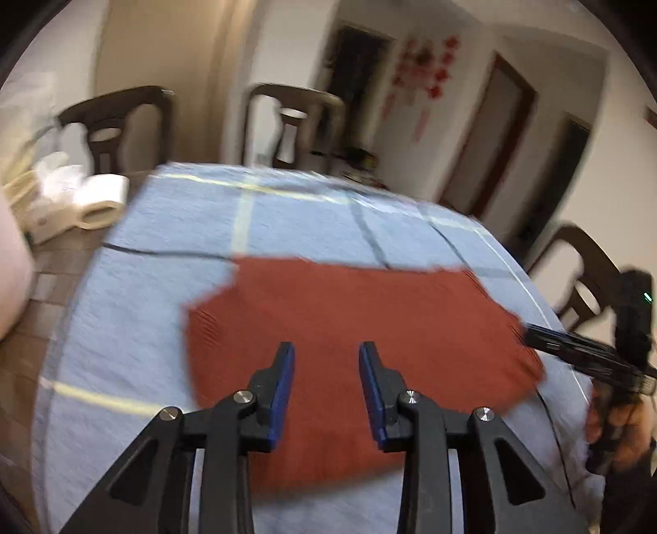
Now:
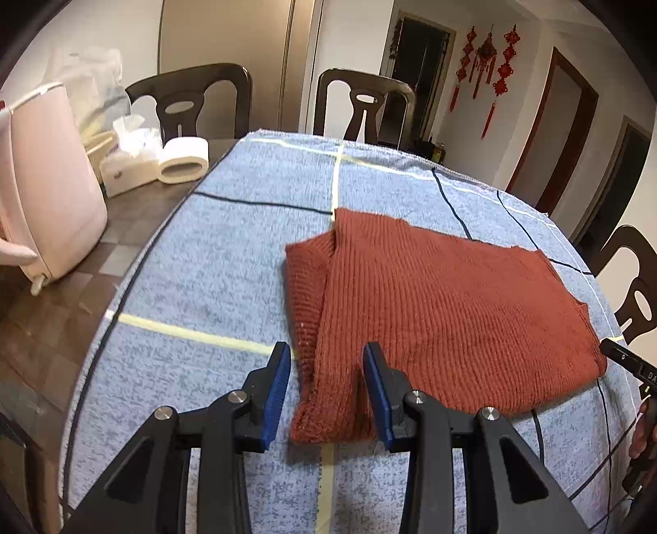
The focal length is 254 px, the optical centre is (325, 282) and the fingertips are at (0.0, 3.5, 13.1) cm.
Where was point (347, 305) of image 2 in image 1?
[245, 365]
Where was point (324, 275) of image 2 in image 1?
[224, 334]
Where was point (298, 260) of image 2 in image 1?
[198, 321]
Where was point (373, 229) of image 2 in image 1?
[274, 275]
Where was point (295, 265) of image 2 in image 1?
[196, 326]
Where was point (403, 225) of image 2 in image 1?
[306, 265]
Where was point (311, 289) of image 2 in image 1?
[211, 351]
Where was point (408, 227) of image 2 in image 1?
[312, 267]
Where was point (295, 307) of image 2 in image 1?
[196, 372]
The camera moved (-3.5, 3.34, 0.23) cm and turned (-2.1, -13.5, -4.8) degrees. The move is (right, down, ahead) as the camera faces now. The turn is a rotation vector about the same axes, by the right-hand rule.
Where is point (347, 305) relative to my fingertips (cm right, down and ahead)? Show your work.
Same point in image 1: (245, 365)
Lens distortion: too large to triangulate
Estimated depth ≈ 15.6 cm
Right of the camera = (x - centre x) * depth / focal length = (347 - 325) * 15.6 / 254 = 1.4 cm
Down from the camera = (y - centre y) * depth / focal length = (305 - 282) * 15.6 / 254 = 1.4 cm
From the fingertips = (right, down, depth) - fingertips = (1.4, 1.4, 15.6) - (0.0, 3.5, 13.1) = (1.4, -2.1, 2.5) cm
Between the fingers? no
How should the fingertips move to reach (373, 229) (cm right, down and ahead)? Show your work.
Same point in image 1: (274, 275)
Lens distortion: too large to triangulate
Estimated depth ≈ 22.8 cm
Right of the camera ≈ 4.5 cm
Down from the camera ≈ -5.0 cm
From the fingertips = (right, down, depth) - fingertips = (4.5, -5.0, 22.8) - (0.0, 3.5, 13.1) = (4.5, -8.5, 9.7) cm
Between the fingers? no
